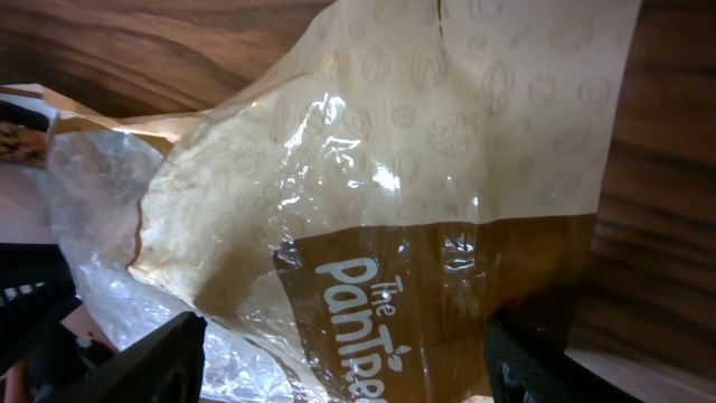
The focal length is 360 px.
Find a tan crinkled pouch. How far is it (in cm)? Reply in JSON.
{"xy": [369, 202], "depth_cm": 7.8}
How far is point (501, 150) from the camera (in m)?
0.07
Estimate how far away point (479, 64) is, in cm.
6.6
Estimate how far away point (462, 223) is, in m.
0.08
